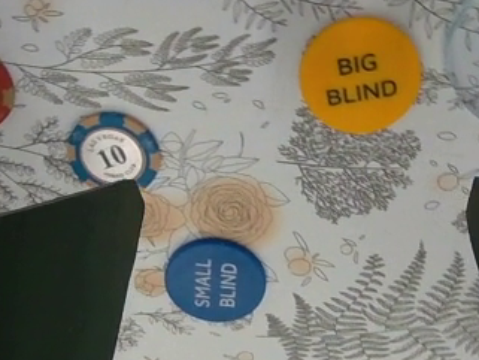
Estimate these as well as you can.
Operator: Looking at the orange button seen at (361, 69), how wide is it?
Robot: 1.9 in
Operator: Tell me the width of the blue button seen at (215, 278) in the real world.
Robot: 1.9 in
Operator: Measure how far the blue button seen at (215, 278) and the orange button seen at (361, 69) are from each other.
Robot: 4.9 in
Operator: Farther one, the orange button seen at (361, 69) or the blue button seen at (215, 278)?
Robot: the blue button
